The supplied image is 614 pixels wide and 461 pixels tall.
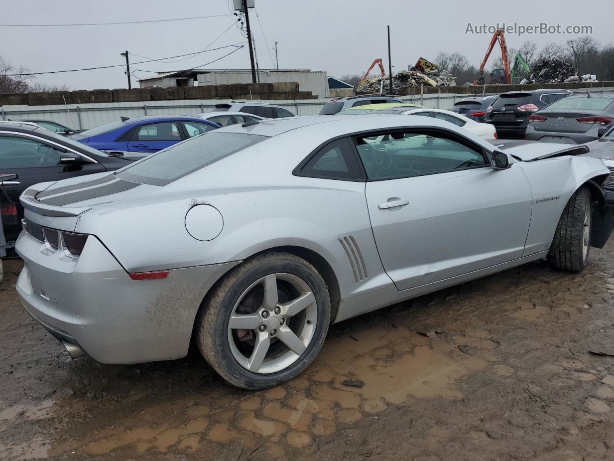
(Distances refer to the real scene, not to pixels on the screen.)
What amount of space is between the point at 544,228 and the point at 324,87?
116ft

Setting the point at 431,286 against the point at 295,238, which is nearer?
the point at 295,238

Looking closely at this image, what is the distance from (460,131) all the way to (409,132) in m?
0.46

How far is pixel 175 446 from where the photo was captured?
2.50m

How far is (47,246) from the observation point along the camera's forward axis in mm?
2762

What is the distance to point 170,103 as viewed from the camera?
805 inches

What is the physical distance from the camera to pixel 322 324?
121 inches

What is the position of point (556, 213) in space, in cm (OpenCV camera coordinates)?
(202, -14, 422)

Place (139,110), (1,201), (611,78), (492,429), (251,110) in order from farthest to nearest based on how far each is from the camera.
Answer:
(611,78), (139,110), (251,110), (1,201), (492,429)

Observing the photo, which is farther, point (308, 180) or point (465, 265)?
point (465, 265)

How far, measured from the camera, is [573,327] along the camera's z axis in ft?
11.8

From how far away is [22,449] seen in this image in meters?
2.51

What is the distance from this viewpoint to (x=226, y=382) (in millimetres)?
3068

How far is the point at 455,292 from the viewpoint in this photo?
4.32 m

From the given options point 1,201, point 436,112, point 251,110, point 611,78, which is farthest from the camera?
point 611,78

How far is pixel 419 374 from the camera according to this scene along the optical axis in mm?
3068

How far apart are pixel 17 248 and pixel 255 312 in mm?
1476

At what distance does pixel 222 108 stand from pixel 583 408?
1513cm

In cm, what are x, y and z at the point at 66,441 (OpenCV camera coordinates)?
(-117, 102, 255)

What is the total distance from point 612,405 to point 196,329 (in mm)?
2180

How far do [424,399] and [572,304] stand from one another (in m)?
1.87

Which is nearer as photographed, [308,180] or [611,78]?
[308,180]

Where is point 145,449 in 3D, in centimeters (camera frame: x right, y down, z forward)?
(-76, 103, 248)
